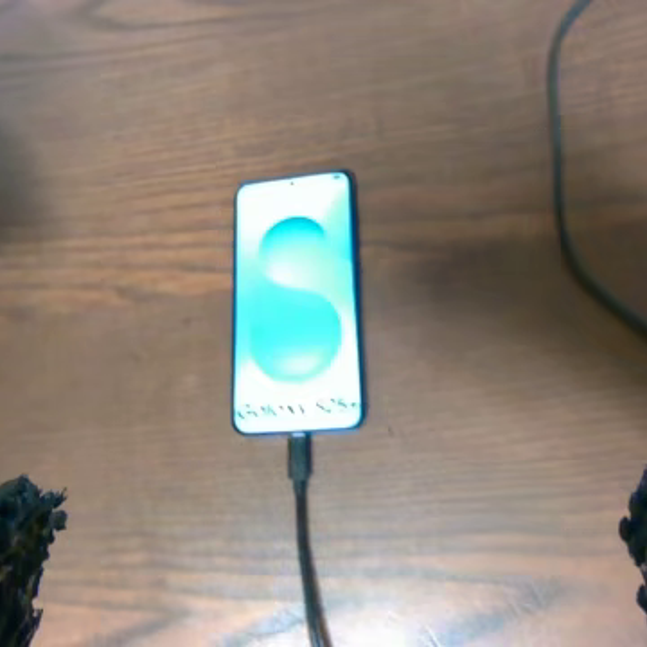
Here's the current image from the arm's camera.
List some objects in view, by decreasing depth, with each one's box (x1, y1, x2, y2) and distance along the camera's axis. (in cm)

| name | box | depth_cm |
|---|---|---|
| smartphone | [232, 171, 365, 435] | 32.8 |
| black cable | [288, 433, 331, 647] | 32.0 |

